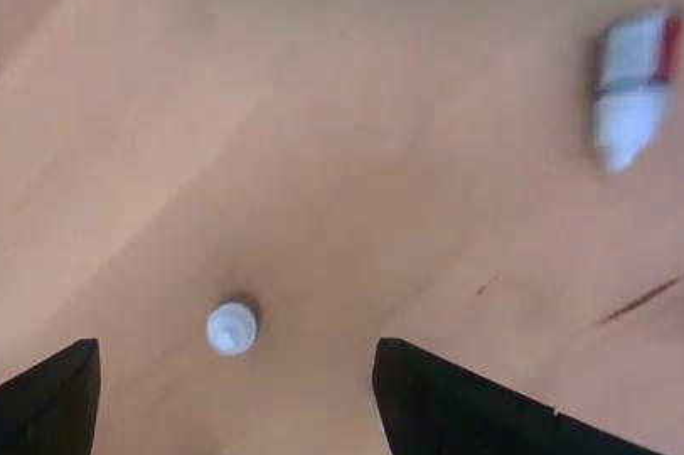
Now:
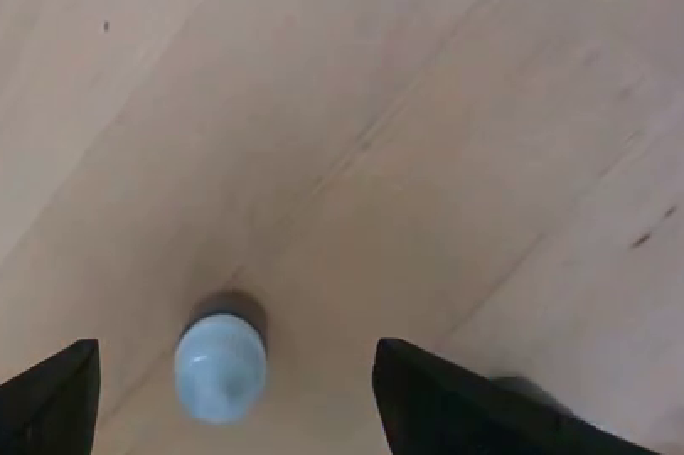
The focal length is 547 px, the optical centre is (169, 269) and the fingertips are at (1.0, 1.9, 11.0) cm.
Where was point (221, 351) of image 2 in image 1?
[233, 325]
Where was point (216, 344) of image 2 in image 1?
[230, 321]
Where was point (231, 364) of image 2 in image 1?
[236, 328]
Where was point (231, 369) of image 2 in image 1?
[236, 331]
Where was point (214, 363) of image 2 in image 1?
[227, 326]
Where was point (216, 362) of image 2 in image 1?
[228, 326]
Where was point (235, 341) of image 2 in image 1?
[241, 320]
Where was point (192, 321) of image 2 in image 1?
[218, 306]
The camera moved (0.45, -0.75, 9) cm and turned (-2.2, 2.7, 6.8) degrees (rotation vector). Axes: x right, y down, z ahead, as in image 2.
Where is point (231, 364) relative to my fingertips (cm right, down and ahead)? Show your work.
Same point in image 1: (236, 328)
Lens distortion: small
Without the rotation = (236, 328) rotated by (2.2, -2.7, -6.8) degrees = (215, 300)
Shift in y = 300 - 364 = -64 px
Pixels from centre = 300 - 269 = 31 px
Depth = (focal length · move down - pixels from centre · move ahead) / shift = (547 · (-0.75) - 31 · 9) / (-64) = (-410.25 - 279) / (-64) = -689.25 / (-64) = 10.8 cm
Right of the camera = (x - centre x) · depth / focal length = (231 - 169) · 10.8 / 547 = 1.2 cm
Down from the camera = (y - centre y) · depth / focal length = (364 - 269) · 10.8 / 547 = 1.9 cm
From the fingertips = (right, down, depth) - fingertips = (1.2, 1.9, 10.8) - (1.0, 1.9, 11.0) = (0.2, 0.0, -0.2) cm
Would the fingertips close on that exact spot? yes
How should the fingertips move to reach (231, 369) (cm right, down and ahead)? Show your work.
Same point in image 1: (236, 331)
Lens distortion: small
Without the rotation = (236, 331) rotated by (2.2, -2.7, -6.8) degrees = (215, 303)
Shift in y = 303 - 369 = -66 px
Pixels from centre = 303 - 269 = 34 px
Depth = (focal length · move down - pixels from centre · move ahead) / shift = (547 · (-0.75) - 34 · 9) / (-66) = (-410.25 - 306) / (-66) = -716.25 / (-66) = 10.9 cm
Right of the camera = (x - centre x) · depth / focal length = (231 - 169) · 10.9 / 547 = 1.2 cm
Down from the camera = (y - centre y) · depth / focal length = (369 - 269) · 10.9 / 547 = 2.0 cm
From the fingertips = (right, down, depth) - fingertips = (1.2, 2.0, 10.9) - (1.0, 1.9, 11.0) = (0.2, 0.1, -0.1) cm
Would the fingertips close on that exact spot? yes
